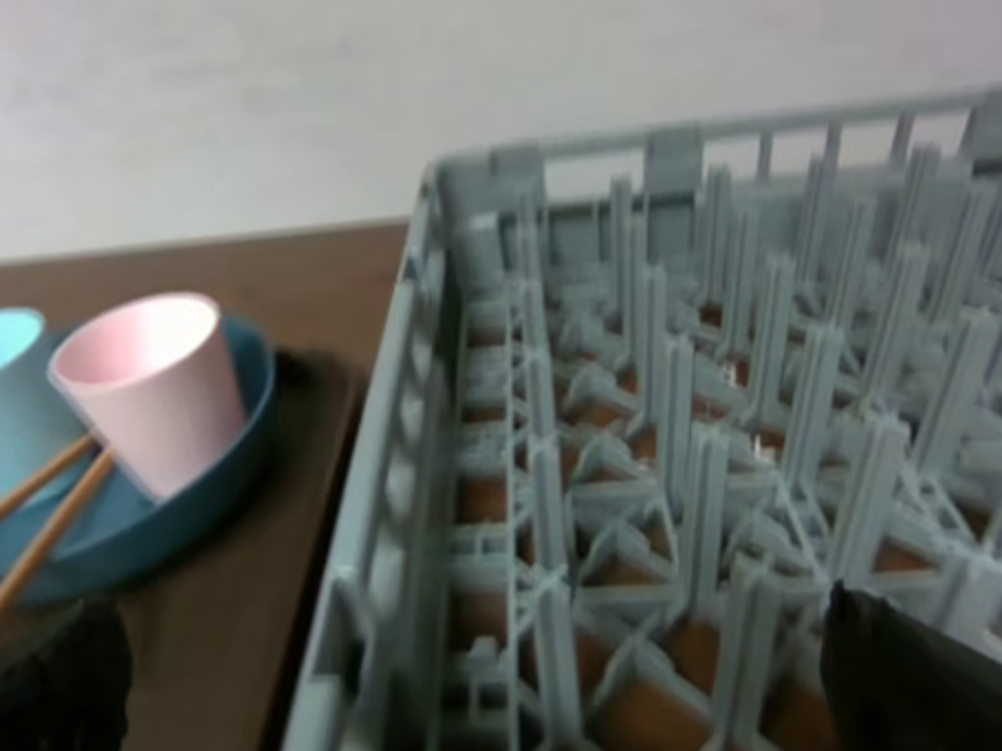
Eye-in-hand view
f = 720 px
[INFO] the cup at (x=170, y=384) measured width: 7 cm
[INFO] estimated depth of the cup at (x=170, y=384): 31 cm
